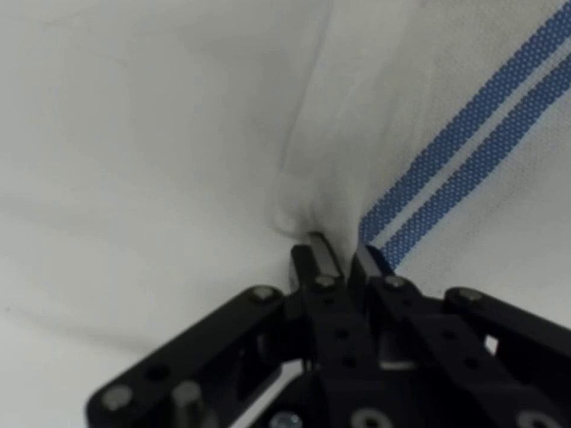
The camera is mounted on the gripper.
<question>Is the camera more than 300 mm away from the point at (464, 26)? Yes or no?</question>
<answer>No.</answer>
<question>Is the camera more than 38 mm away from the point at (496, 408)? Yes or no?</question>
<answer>Yes.</answer>
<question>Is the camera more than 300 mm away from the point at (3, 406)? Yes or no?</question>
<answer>No.</answer>
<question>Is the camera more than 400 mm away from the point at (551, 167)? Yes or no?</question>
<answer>No.</answer>
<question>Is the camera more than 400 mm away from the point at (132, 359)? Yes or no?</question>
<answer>No.</answer>
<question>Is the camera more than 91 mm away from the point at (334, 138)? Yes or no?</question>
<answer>Yes.</answer>
